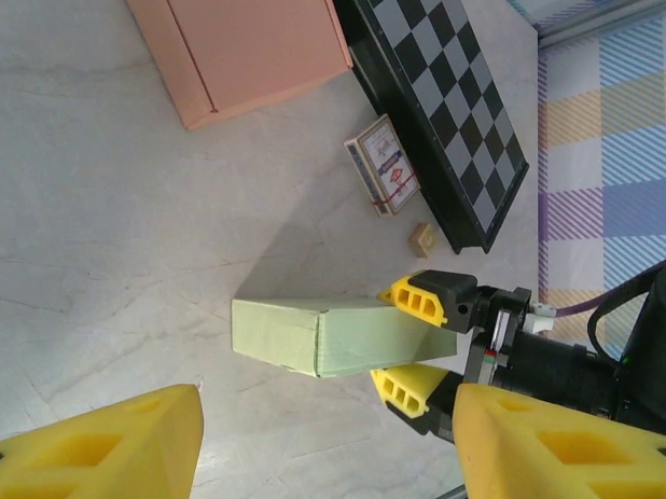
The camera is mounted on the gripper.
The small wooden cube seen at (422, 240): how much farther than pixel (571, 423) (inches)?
15.7 inches.
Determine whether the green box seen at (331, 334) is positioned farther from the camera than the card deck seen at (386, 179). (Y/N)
N.
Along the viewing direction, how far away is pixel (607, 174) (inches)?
28.4 inches.
